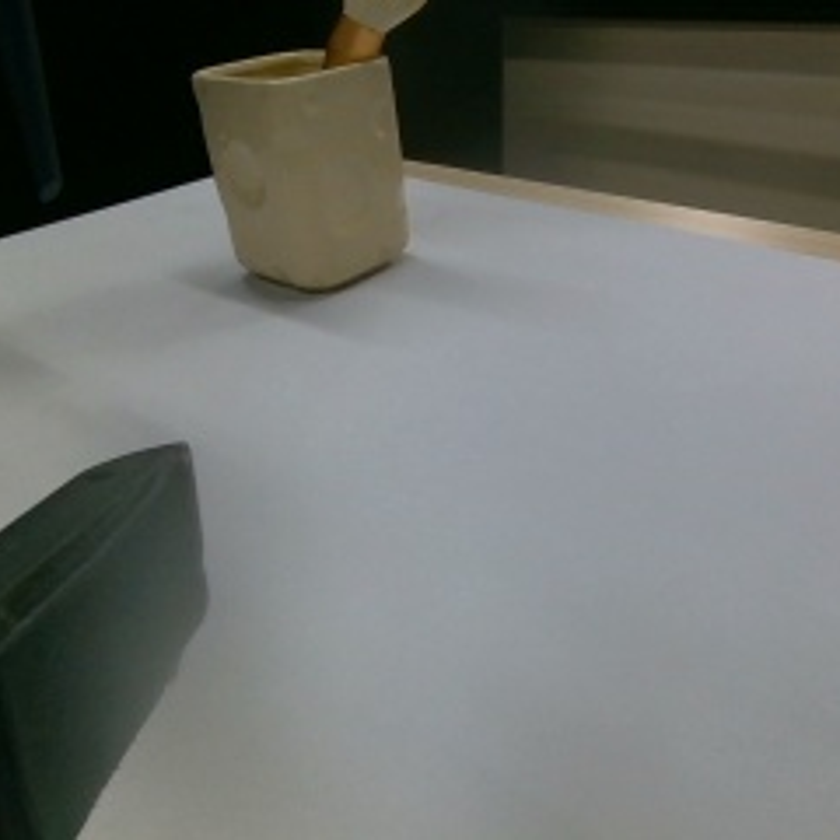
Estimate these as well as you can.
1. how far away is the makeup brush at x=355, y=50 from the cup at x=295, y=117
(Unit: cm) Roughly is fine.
5
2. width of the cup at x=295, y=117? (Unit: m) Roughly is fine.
0.10
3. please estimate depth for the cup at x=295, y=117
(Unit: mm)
357
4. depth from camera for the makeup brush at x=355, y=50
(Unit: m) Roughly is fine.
0.38
